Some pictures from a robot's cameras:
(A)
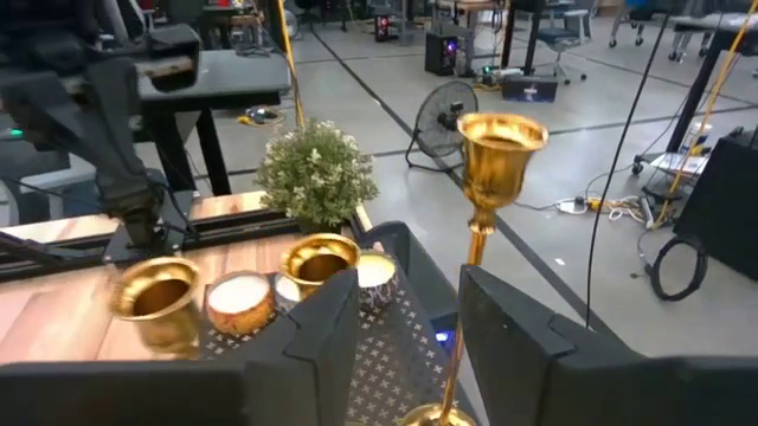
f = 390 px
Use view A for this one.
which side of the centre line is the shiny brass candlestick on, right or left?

left

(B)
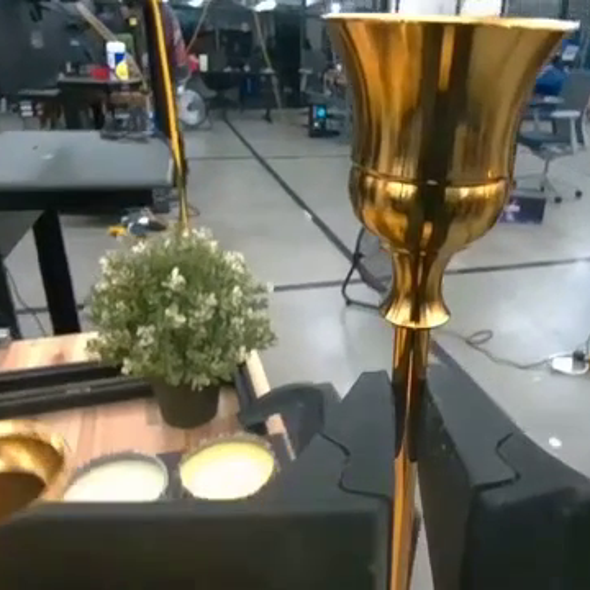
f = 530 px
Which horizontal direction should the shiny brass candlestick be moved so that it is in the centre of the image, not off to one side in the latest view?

left

